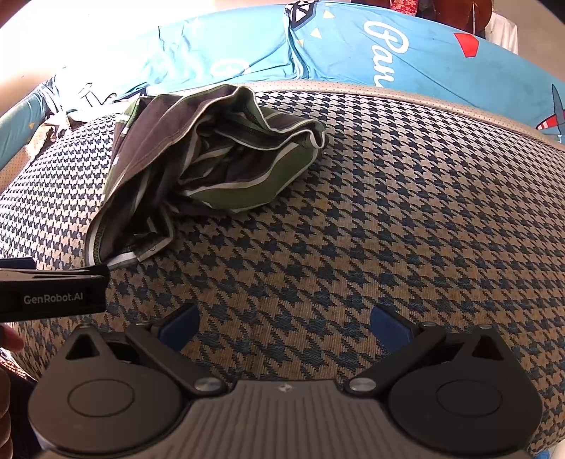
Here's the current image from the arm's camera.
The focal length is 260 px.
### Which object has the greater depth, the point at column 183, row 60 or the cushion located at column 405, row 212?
the point at column 183, row 60

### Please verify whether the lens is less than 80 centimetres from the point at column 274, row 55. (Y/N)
Y

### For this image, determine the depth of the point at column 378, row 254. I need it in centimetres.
21.5 centimetres

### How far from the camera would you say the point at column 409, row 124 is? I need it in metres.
0.334 metres

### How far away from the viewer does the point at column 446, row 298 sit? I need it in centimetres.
18.5 centimetres

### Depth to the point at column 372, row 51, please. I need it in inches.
14.2 inches

